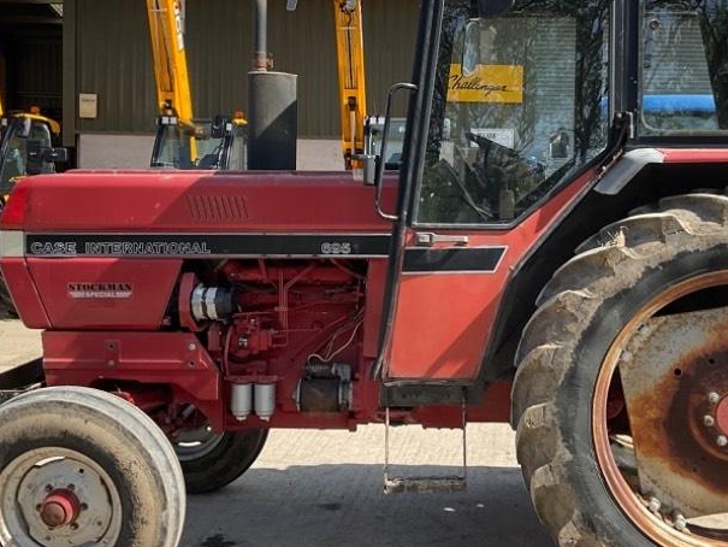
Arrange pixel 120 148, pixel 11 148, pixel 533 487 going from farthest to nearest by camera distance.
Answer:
1. pixel 120 148
2. pixel 11 148
3. pixel 533 487

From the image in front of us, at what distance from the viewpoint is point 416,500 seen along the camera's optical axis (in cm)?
447

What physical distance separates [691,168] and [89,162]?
1501 centimetres

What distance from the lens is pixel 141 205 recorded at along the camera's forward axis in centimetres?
360

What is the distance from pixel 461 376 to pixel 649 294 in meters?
0.73

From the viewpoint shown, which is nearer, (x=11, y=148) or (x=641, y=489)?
(x=641, y=489)

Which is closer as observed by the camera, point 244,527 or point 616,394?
point 616,394

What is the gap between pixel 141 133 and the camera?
1691cm

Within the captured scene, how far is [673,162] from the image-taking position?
2.99 m

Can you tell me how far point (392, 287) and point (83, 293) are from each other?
1.27 meters

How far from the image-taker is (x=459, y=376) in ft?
10.6

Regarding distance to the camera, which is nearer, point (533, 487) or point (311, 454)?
point (533, 487)

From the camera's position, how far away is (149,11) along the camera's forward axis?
12.2 m

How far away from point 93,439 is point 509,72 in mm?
1913

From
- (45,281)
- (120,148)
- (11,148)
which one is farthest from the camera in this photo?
(120,148)

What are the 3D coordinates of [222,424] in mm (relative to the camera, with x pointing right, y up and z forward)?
(-561, -601, 3755)

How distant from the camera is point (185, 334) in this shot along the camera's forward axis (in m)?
3.66

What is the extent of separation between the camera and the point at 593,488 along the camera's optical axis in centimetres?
295

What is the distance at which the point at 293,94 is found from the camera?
3.74 metres

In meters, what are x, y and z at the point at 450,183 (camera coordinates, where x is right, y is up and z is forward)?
(0.31, 0.32, 3.24)

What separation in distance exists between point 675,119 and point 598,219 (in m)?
0.44

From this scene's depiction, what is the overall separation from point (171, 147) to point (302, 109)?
4640mm

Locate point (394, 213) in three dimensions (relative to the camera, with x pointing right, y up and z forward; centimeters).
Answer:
(11, 22, 337)
